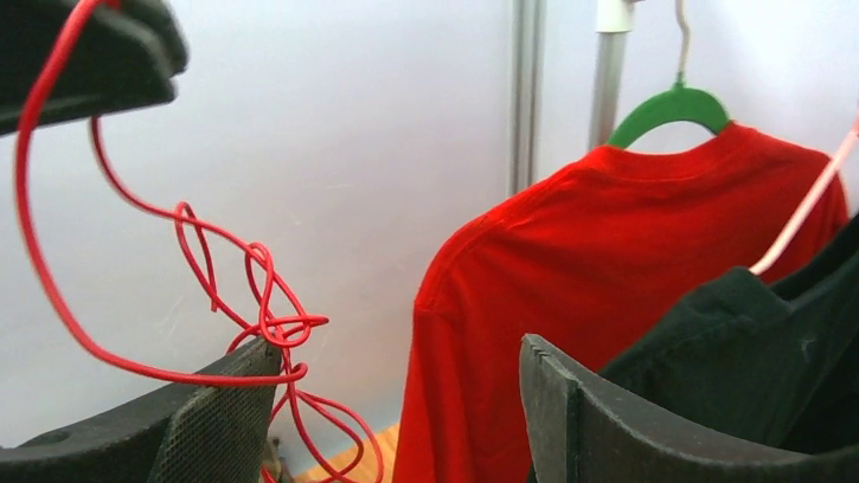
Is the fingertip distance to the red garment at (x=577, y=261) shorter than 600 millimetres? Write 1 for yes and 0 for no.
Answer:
1
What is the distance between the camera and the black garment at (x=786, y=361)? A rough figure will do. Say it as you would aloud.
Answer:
Three hundred forty-one millimetres
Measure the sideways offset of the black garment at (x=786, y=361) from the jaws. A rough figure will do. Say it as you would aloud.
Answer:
Right: two hundred fifty-three millimetres
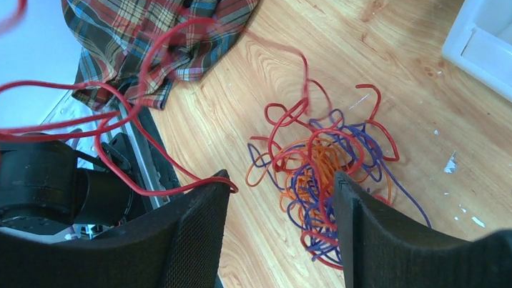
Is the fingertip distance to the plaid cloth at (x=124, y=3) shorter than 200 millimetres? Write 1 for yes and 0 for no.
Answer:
0
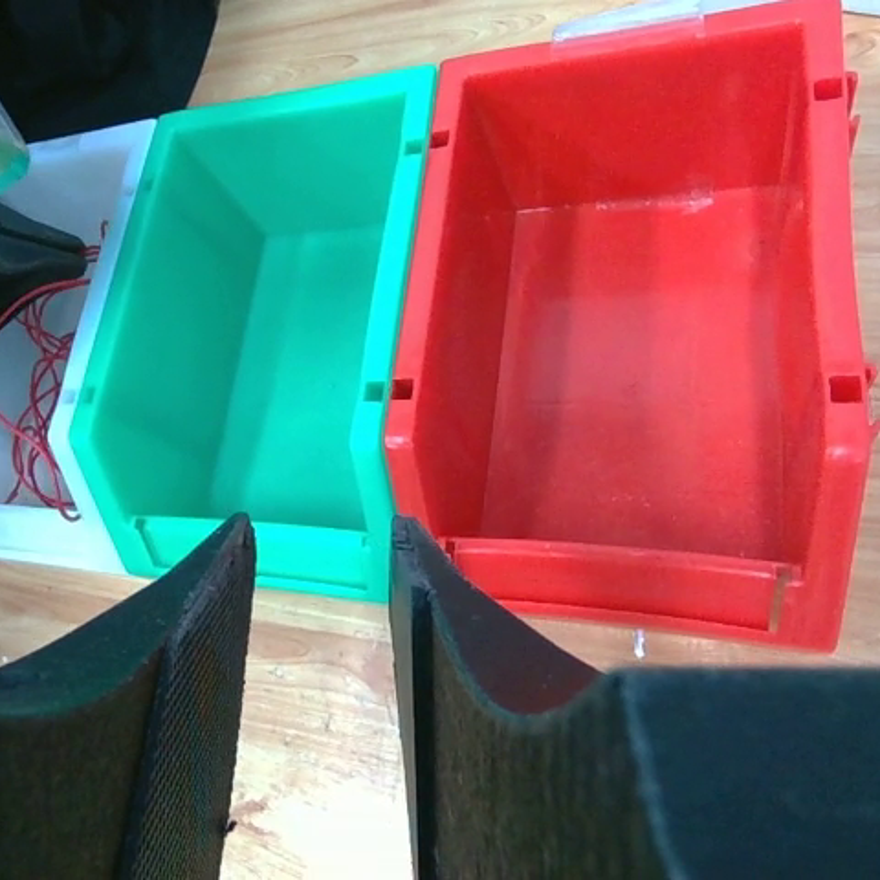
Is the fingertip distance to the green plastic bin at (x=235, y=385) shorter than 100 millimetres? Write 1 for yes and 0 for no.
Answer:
0
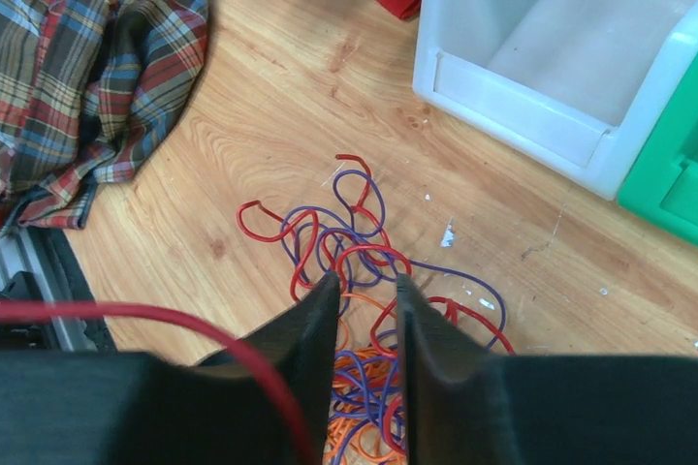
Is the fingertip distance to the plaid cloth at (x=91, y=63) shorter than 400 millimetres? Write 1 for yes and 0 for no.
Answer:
1
